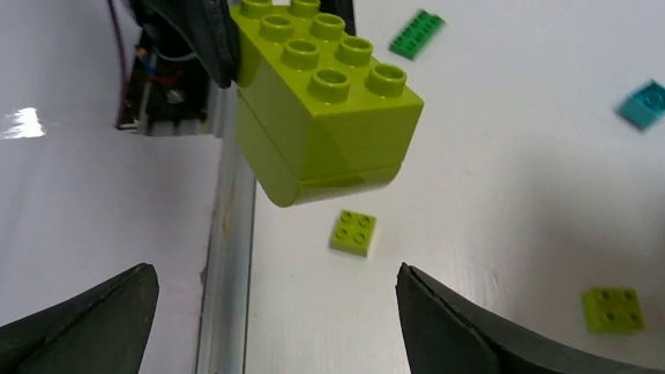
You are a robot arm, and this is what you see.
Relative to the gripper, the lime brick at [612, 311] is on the right.
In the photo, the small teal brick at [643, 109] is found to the right of the gripper.
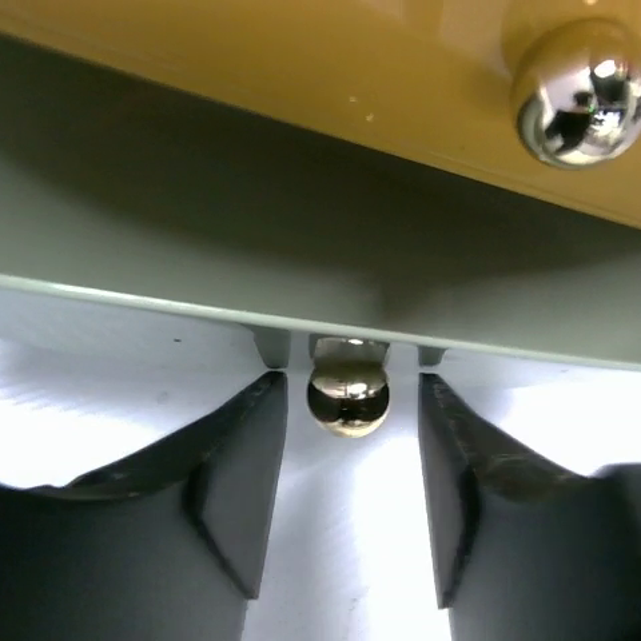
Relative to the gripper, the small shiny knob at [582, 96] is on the right.
